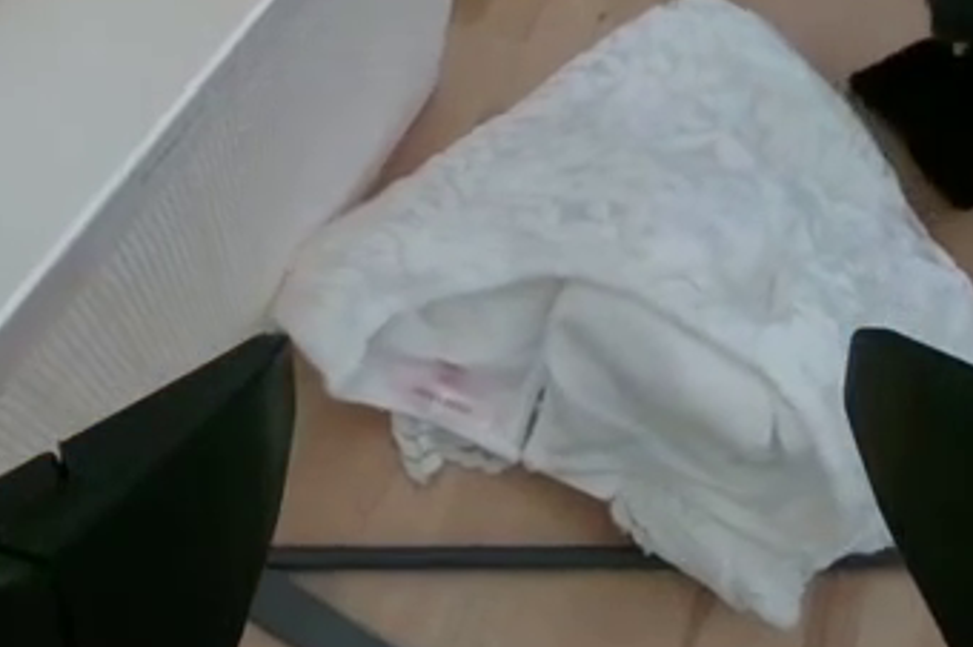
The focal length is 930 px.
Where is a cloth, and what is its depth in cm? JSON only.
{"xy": [590, 302], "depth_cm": 37.3}
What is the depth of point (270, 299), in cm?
41.5
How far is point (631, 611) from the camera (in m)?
0.40
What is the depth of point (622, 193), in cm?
41.0
